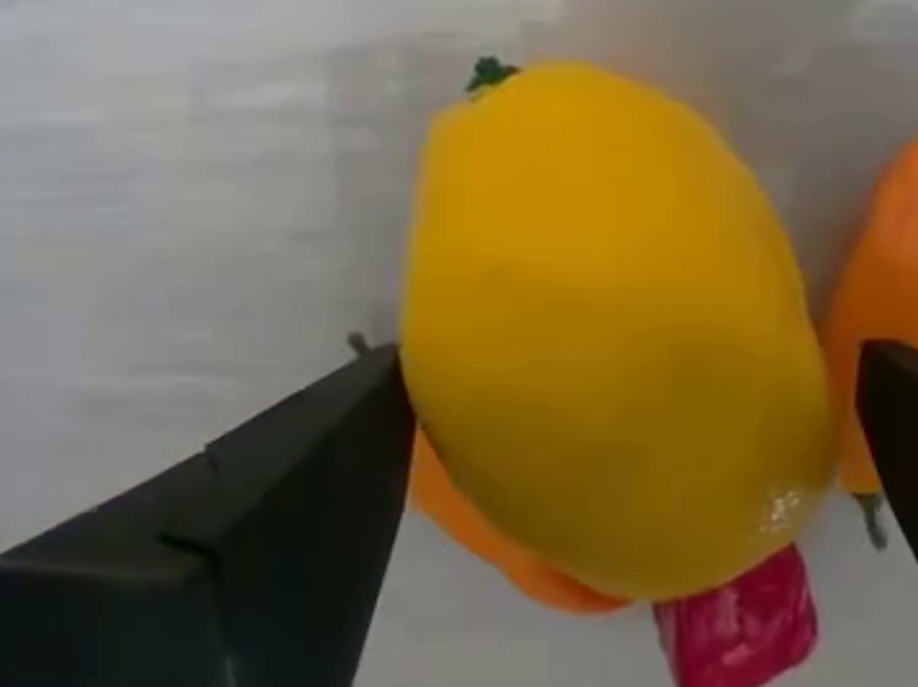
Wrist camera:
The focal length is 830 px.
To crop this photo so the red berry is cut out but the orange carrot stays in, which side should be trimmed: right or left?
left

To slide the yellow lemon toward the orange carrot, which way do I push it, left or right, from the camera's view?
right

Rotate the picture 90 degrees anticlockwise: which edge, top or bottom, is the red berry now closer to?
top

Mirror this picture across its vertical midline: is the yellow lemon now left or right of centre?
left

